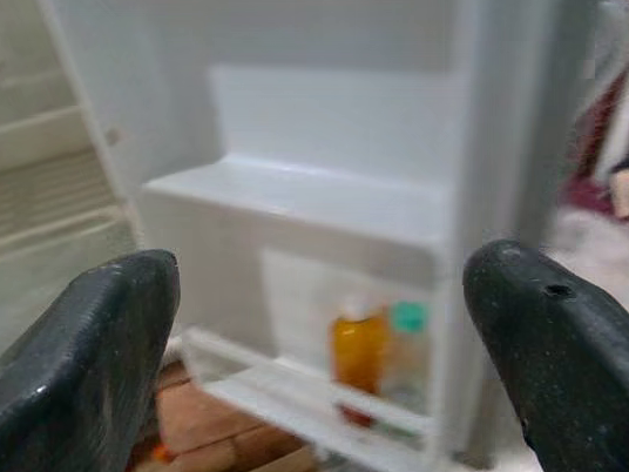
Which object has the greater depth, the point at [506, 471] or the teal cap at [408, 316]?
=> point at [506, 471]
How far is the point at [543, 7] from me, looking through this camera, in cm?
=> 29.2
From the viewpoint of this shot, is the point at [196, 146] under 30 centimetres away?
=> No
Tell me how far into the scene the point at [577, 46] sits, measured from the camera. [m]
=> 0.306
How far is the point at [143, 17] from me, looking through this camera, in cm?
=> 44.5
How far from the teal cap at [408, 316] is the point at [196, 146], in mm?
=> 283
